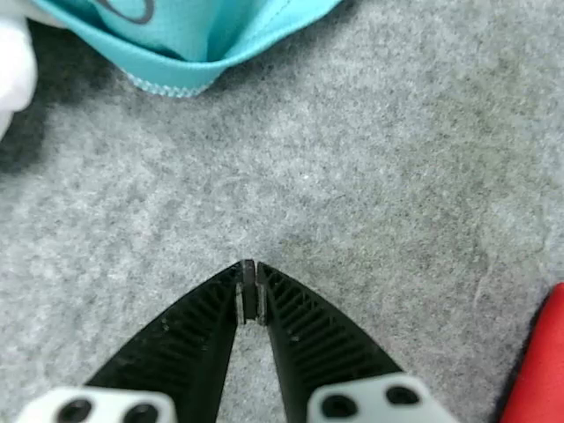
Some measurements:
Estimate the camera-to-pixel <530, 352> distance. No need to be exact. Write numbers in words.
fourteen centimetres
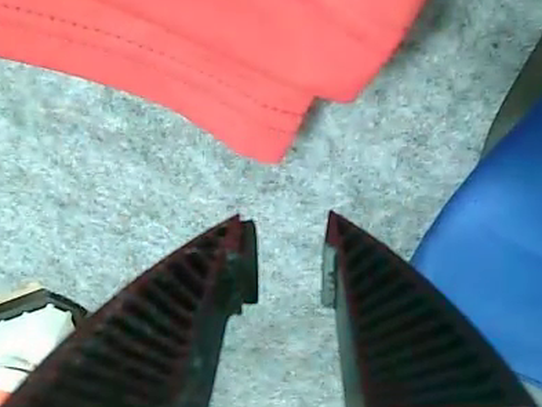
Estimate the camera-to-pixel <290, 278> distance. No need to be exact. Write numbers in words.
twenty-two centimetres
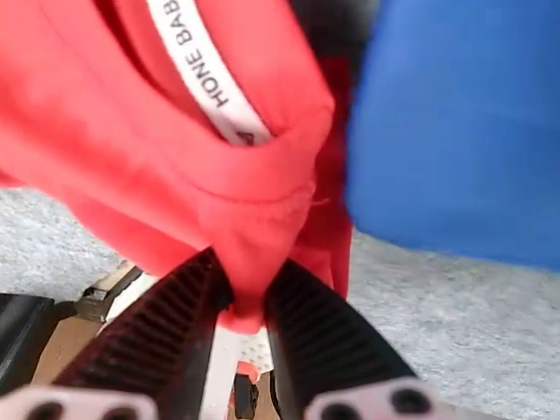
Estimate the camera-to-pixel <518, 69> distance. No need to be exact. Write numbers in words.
eight centimetres
